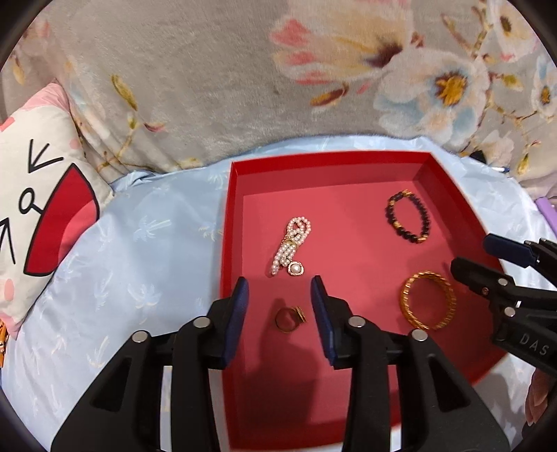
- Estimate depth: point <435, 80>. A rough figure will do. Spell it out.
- Nineteen centimetres.
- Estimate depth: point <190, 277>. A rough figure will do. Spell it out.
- Nineteen centimetres.
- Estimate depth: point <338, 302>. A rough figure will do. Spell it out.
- Nine centimetres.
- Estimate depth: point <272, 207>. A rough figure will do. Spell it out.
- Twenty-three centimetres.
